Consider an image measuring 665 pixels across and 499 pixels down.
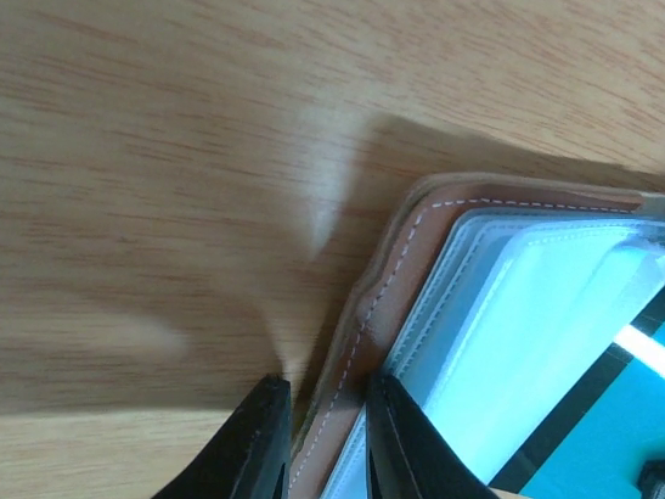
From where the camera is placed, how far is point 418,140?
73mm

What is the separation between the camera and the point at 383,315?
8.6 cm

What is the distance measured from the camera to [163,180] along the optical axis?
0.206ft

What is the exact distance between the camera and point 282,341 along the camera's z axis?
0.09 metres

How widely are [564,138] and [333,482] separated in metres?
0.09

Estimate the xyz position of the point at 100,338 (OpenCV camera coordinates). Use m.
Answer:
(-0.037, 0.014, 0.075)

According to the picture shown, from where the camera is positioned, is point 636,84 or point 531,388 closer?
point 636,84

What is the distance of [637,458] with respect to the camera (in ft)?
0.42

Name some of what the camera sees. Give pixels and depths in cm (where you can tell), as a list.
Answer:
- clear sleeves (524, 321)
- teal card (621, 431): 12.5 cm

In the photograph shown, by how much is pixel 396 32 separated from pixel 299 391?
72 millimetres

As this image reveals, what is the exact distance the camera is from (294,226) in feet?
0.25

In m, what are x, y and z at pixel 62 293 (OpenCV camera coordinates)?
(-0.039, 0.006, 0.067)

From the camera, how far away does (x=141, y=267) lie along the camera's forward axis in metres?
0.07

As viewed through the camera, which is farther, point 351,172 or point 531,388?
point 531,388

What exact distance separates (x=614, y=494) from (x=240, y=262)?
130 millimetres

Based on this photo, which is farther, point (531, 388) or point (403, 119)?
point (531, 388)

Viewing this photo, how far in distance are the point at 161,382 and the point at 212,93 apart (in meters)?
0.05

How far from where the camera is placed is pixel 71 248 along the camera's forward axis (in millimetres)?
64
